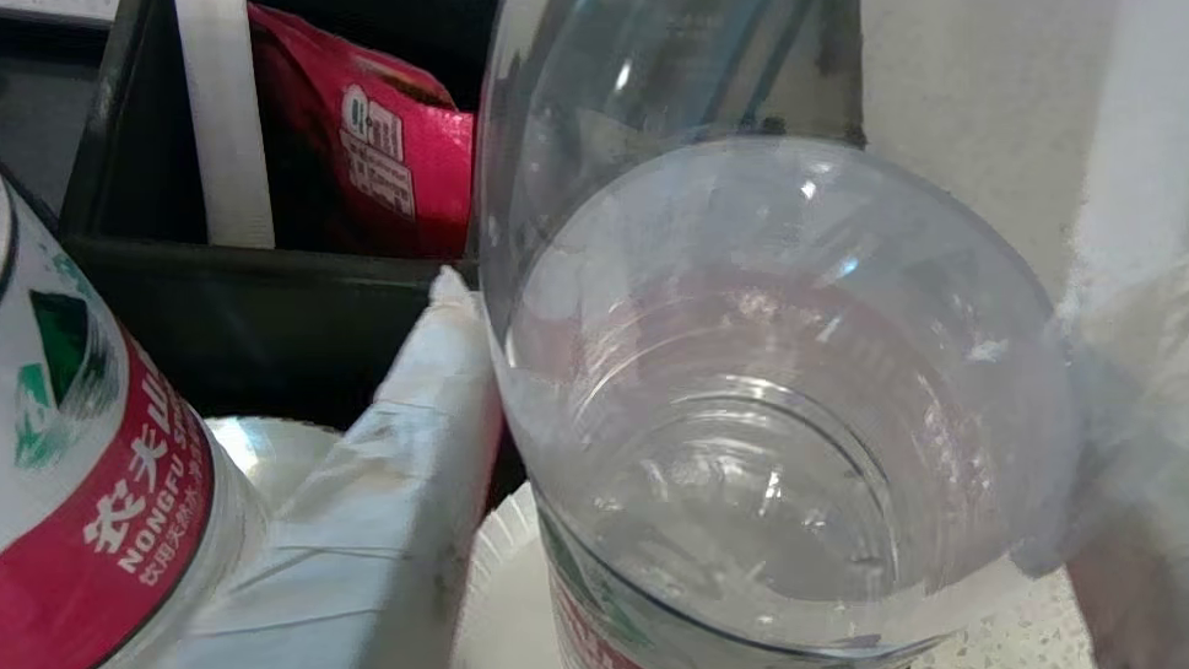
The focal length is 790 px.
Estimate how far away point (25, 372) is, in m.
0.084
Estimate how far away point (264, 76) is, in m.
0.187
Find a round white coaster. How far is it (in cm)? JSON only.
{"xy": [503, 658], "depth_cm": 17.4}
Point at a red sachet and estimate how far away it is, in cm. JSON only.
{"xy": [393, 165], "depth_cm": 18.1}
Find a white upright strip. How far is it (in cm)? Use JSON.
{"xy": [221, 93], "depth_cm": 17.8}
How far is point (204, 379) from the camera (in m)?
0.184
